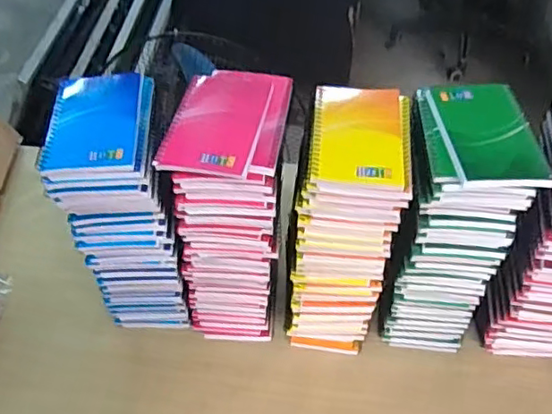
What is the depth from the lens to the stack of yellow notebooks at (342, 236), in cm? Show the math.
Edges: (366, 88), (335, 352)
Actual size across the line of sight ≈ 28.7 cm
Apparent size = √((366 - 335)² + (352 - 88)²) = 266 px
Focal length ≈ 580 px
Depth = focal length · actual size / apparent size = 580 · 28.7 / 266 = 62.6 cm
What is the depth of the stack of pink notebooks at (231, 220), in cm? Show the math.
Edges: (228, 70), (205, 337)
Actual size across the line of sight ≈ 29.3 cm
Apparent size = √((228 - 205)² + (337 - 70)²) = 268 px
Depth = focal length · actual size / apparent size = 580 · 29.3 / 268 = 63.4 cm
